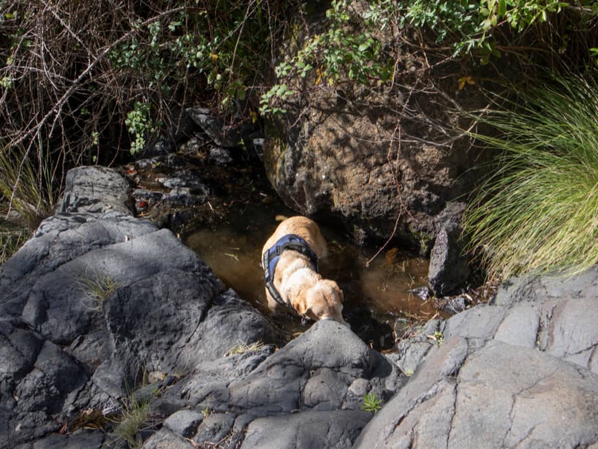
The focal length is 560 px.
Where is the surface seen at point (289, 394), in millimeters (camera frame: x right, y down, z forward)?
(-54, 936, 3076)

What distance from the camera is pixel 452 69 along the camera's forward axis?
486 cm

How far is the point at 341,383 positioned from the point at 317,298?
1255 mm

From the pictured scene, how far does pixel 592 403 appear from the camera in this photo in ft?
6.84

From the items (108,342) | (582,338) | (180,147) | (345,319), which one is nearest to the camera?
(582,338)

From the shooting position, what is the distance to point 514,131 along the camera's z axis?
473cm

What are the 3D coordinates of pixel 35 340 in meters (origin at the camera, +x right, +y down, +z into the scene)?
(-1.77, 0.78, 3.77)

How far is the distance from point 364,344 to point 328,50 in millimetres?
2427

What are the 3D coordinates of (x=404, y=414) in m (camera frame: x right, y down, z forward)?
(0.44, 0.80, 2.33)

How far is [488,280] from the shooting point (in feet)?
15.3

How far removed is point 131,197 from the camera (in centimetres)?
612

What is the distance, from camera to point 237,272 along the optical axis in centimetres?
530

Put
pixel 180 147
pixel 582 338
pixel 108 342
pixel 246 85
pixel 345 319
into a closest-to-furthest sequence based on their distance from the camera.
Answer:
pixel 582 338 → pixel 108 342 → pixel 345 319 → pixel 246 85 → pixel 180 147

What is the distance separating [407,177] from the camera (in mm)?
5061

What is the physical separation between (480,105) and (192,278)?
2894 mm

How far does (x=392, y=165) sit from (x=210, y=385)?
2697mm

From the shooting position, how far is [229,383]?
3292 mm

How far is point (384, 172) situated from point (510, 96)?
1.30 m

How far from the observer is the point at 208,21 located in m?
5.49

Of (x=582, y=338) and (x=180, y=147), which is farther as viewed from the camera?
(x=180, y=147)

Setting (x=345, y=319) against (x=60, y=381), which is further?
(x=345, y=319)

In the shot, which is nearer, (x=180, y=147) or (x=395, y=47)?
(x=395, y=47)

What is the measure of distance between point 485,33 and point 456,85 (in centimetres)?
81
